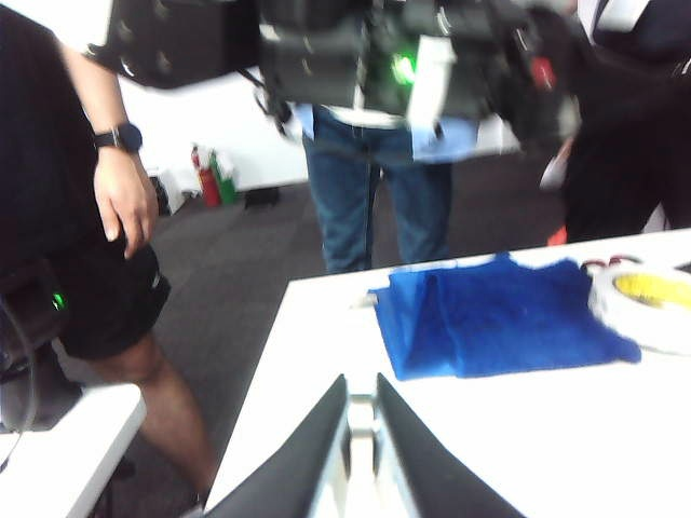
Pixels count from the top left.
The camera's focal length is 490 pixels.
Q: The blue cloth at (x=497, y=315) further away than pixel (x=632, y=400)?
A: Yes.
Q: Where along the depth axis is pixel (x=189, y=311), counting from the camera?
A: 182.7 centimetres.
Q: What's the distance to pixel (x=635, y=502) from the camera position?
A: 30.2 centimetres.
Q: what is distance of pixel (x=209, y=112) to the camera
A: 303.6 centimetres.
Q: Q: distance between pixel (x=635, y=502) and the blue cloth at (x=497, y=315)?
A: 19.0 centimetres.
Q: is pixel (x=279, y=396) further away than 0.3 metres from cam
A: Yes.
